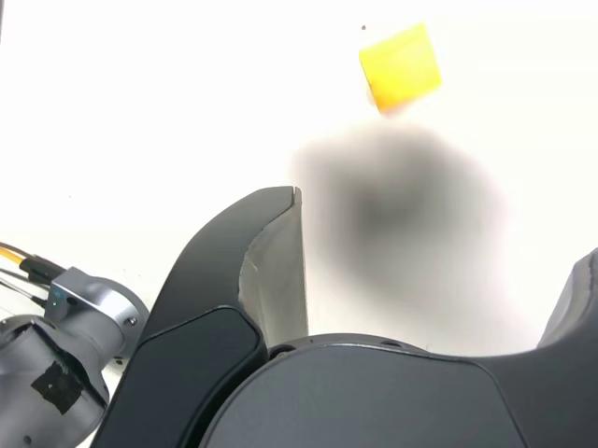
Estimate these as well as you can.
distance camera the point at (90, 259)
Use centimeters. Roughly is fine.
37 centimeters
how far away is the yellow cube located at (400, 67) from the camera in this shot
Use centimeters. Roughly is fine.
24 centimeters
What's the distance from my viewpoint to the point at (184, 133) (centimeters)? Roughly is fine.
30 centimeters
please estimate depth for the point at (167, 169)
Use centimeters. Roughly is fine.
32 centimeters
Report the depth value at the point at (301, 158). Use centimeters. Roughly is fine.
29 centimeters
Give me the range from the camera to the point at (201, 55). Use centimeters. Roughly is fine.
27 centimeters
